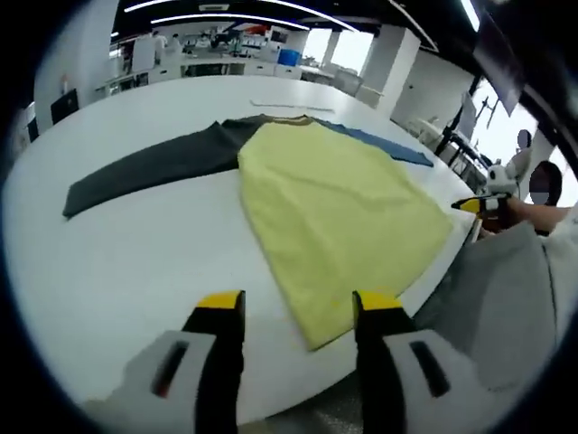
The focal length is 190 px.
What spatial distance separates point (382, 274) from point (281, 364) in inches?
5.69

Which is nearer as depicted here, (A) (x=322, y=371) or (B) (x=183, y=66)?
(A) (x=322, y=371)

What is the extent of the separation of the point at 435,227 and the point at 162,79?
99.37 inches

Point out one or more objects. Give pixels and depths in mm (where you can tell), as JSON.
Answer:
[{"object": "large white table", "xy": [108, 262]}, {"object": "long-sleeved shirt", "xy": [334, 212], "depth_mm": 241}]

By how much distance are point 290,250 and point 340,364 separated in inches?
4.88

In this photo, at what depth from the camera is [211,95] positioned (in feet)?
1.620

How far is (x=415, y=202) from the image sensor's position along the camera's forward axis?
322 mm

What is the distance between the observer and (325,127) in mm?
441

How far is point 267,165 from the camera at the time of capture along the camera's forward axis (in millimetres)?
272

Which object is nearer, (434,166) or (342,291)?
(342,291)

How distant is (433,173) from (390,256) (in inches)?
18.04

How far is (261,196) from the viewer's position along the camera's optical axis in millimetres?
230

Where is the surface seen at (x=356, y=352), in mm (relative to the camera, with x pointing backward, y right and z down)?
(-130, 53, 125)

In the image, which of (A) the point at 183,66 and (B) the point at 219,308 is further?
(A) the point at 183,66

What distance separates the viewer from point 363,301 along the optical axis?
0.089m

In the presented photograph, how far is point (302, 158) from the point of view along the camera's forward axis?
0.308m

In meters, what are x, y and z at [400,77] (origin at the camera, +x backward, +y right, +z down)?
(-3.170, 2.452, -3.180)

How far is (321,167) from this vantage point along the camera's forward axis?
1.003ft
